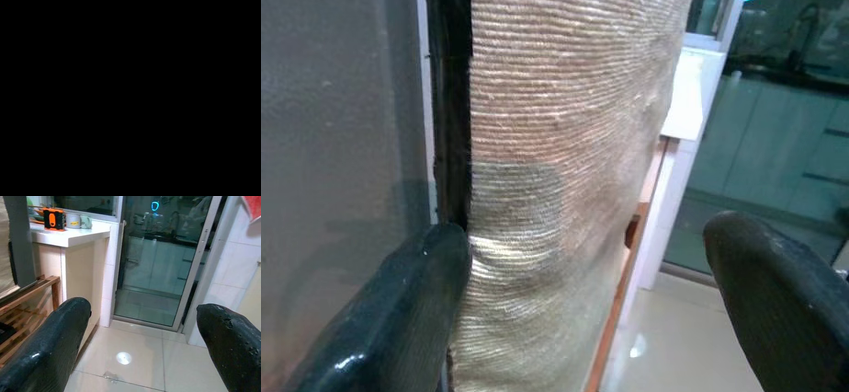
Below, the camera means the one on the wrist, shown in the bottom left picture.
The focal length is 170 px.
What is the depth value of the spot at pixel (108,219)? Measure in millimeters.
around 1047 mm

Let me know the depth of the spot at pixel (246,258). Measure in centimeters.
around 103.0 cm

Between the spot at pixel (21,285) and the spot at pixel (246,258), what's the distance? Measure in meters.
around 1.203 m

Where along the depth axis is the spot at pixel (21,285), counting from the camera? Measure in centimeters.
around 49.2 cm

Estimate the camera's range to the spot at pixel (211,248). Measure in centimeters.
around 113.2 cm

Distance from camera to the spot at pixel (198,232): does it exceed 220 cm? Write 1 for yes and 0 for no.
0

